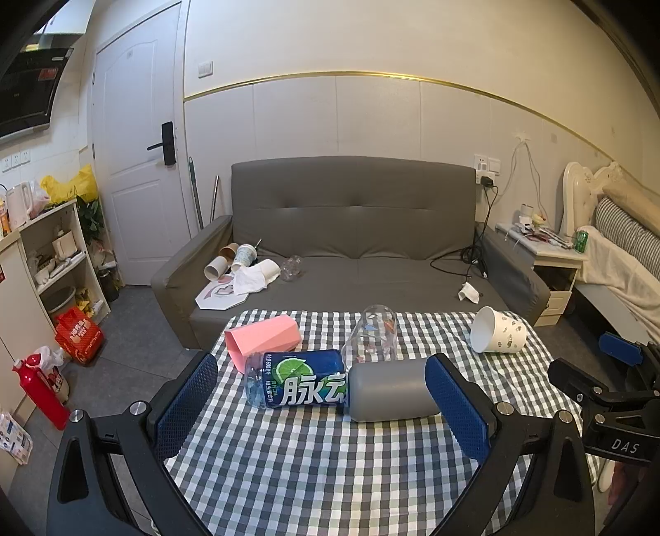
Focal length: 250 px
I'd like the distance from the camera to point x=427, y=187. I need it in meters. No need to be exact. 1.01 m
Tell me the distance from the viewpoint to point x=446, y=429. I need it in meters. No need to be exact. 0.24 m
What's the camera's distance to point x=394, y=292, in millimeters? 883 mm
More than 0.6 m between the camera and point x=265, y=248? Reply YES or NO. YES
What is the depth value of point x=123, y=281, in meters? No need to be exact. 1.60 m
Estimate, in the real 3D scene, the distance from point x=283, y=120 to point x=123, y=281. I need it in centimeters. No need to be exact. 170 cm
